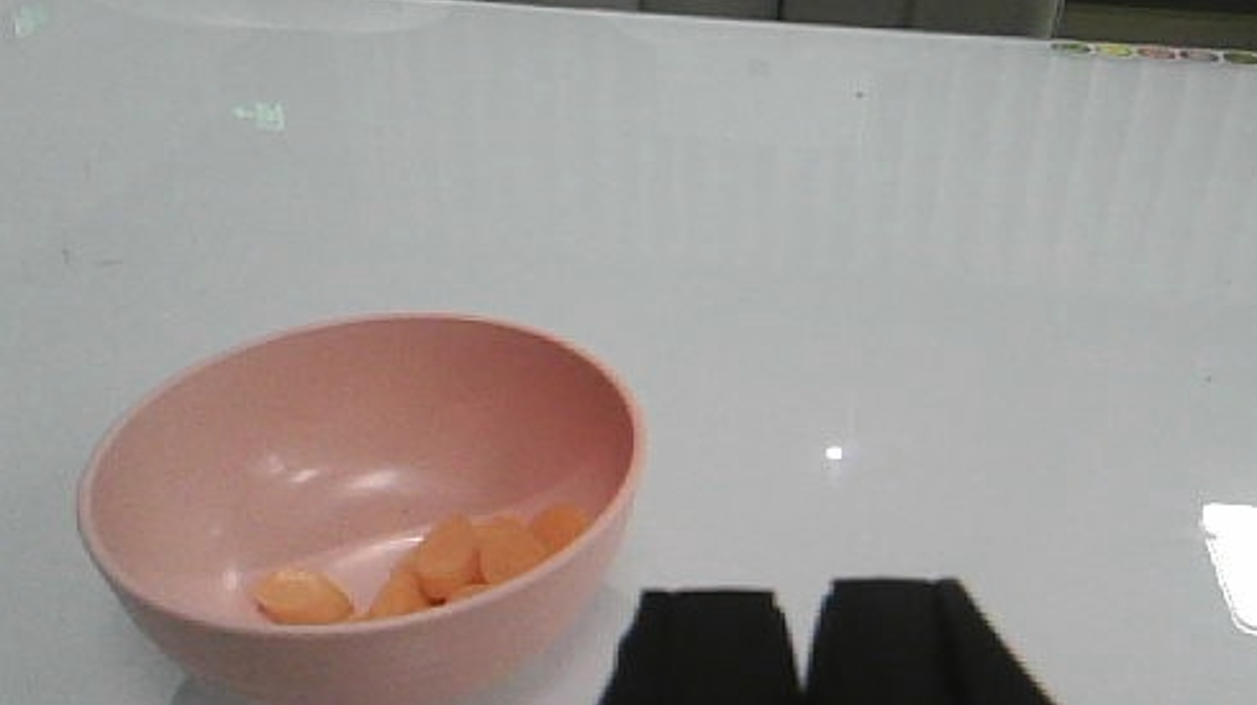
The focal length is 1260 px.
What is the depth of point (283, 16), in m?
0.806
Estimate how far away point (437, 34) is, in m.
0.792
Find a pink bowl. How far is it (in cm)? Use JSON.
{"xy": [314, 444], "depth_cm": 37.1}
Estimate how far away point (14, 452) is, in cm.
40.9
